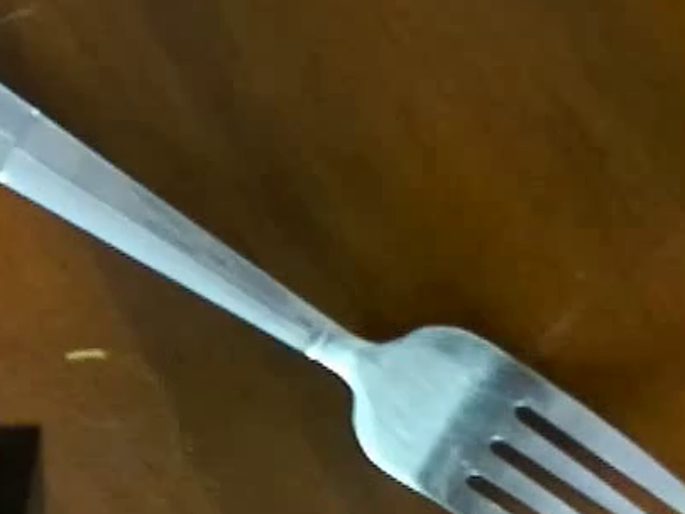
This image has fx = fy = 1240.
Need depth of the fork at pixel (242,288) from the camera. Use a full sentence.
Answer: The fork at pixel (242,288) lies at roughly 21.5 cm from the camera.
Along the viewing direction, how far away is the spot at (95,215)? Use a full sentence.
Answer: The range from the camera to the spot at (95,215) is 21.4 cm.
What is the distance between the spot at (663,410) and the fork at pixel (242,288), measured point to point? Use a full sentence.
Answer: The distance of the spot at (663,410) from the fork at pixel (242,288) is about 7.3 cm.
